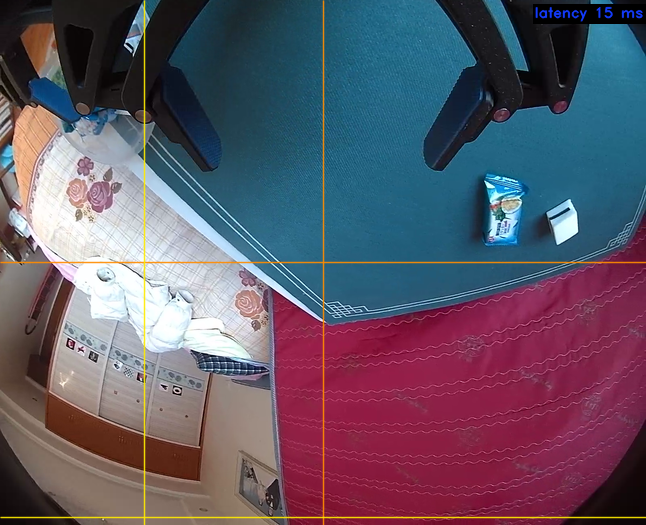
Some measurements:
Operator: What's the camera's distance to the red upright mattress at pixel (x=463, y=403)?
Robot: The red upright mattress at pixel (x=463, y=403) appears at a camera distance of 394 mm.
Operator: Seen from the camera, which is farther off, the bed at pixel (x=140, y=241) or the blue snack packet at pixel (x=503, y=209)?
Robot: Comparing the blue snack packet at pixel (x=503, y=209) and the bed at pixel (x=140, y=241), the more distant object is the bed.
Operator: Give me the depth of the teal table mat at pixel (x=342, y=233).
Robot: The estimated depth of the teal table mat at pixel (x=342, y=233) from the camera is 311 mm.
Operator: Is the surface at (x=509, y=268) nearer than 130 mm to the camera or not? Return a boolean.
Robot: false
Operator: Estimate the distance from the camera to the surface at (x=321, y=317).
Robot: The surface at (x=321, y=317) has a depth from the camera of 528 mm.
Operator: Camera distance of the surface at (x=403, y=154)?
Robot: From the lens, the surface at (x=403, y=154) is about 212 mm away.
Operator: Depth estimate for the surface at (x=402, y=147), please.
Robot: The depth at the surface at (x=402, y=147) is 206 mm.
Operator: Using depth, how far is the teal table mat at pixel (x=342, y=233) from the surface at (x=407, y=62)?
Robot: The distance separating the teal table mat at pixel (x=342, y=233) and the surface at (x=407, y=62) is roughly 212 mm.
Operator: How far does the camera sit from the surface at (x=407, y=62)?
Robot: The camera is separated from the surface at (x=407, y=62) by 144 mm.
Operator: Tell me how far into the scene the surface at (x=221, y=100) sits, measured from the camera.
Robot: Seen from the camera, the surface at (x=221, y=100) lies at a depth of 183 mm.
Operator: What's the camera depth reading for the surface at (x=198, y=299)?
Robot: From the viewpoint of this photo, the surface at (x=198, y=299) is 877 mm away.
